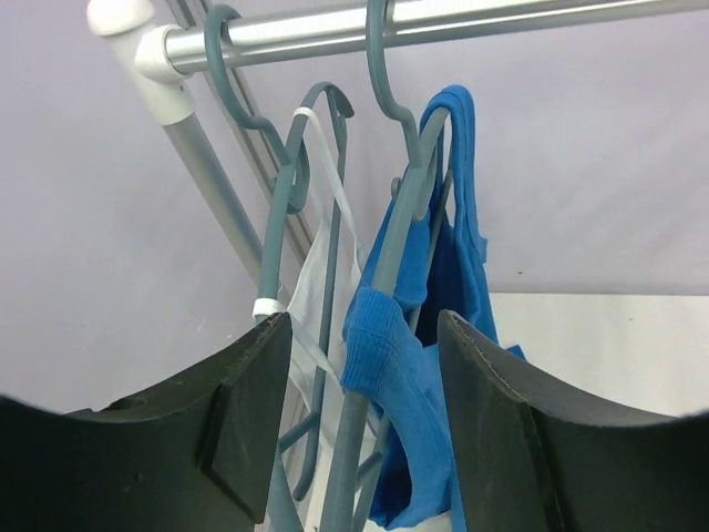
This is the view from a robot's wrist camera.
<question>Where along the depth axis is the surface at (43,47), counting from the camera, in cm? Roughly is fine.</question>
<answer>The depth is 30 cm.</answer>
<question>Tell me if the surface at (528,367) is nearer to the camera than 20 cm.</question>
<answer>Yes</answer>
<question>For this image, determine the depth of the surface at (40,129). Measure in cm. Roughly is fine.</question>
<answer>30 cm, roughly.</answer>
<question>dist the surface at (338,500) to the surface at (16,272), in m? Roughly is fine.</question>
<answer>approx 0.26 m</answer>
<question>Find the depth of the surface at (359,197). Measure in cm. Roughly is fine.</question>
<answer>Around 63 cm.</answer>
